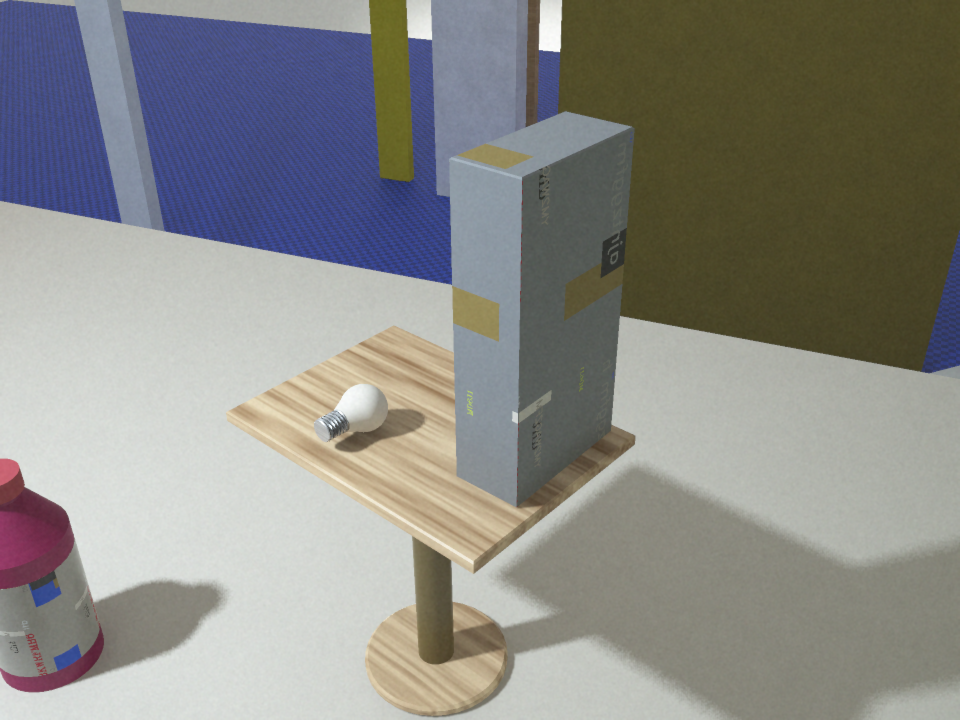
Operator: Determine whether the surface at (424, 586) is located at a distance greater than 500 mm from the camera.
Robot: Yes.
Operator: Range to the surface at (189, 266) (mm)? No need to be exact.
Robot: 1180 mm.
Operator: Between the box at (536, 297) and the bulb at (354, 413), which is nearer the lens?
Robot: The box.
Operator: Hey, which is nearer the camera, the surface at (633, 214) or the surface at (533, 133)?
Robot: The surface at (533, 133).
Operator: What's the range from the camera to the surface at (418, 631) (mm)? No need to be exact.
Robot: 635 mm.
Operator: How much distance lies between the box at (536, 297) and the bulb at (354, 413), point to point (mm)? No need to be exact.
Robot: 143 mm.
